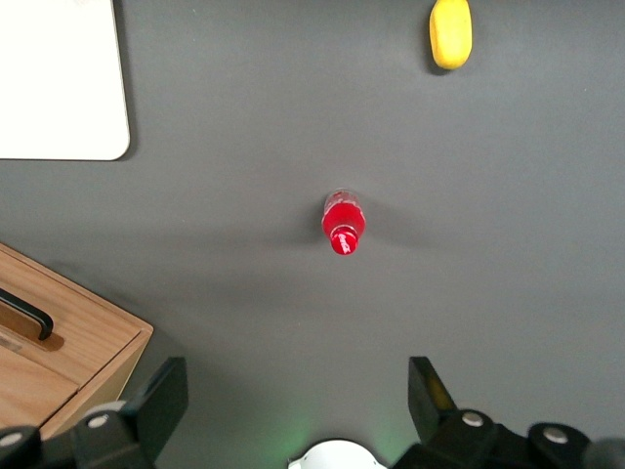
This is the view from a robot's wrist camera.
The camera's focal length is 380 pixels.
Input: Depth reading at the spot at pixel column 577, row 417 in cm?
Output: 64.7 cm
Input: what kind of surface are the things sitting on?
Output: they're on a plain, smooth grey surface.
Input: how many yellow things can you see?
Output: just one
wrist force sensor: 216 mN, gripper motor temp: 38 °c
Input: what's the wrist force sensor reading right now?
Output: 216 mN
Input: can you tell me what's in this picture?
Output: a grey surface seen from above with a red bottle-like object in the middle, a yellow rounded object near the top, a white panel and a wooden piece with a black handle on the left, and black gripper parts along the bottom.
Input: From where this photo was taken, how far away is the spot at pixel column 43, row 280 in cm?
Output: 57.8 cm
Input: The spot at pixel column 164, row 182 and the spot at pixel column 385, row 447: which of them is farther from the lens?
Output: the spot at pixel column 385, row 447
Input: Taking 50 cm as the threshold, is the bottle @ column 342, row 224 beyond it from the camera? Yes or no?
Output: no
